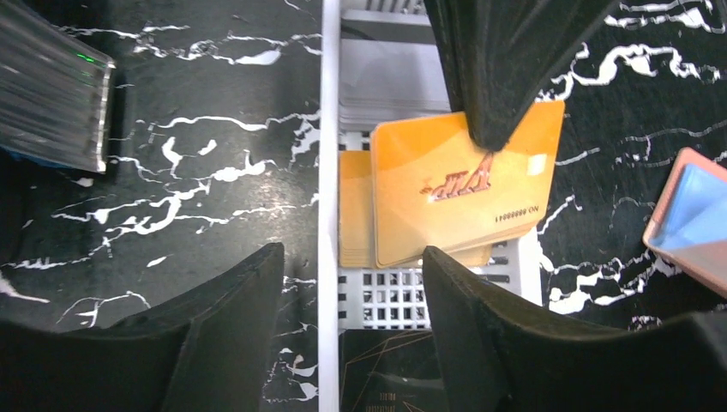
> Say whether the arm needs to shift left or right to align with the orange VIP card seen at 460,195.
Right.
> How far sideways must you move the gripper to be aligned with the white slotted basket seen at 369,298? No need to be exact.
Should be 1 cm right.
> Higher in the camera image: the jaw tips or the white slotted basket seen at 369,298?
In the camera image, the jaw tips appear higher than the white slotted basket seen at 369,298.
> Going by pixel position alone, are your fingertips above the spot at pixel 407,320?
Yes.
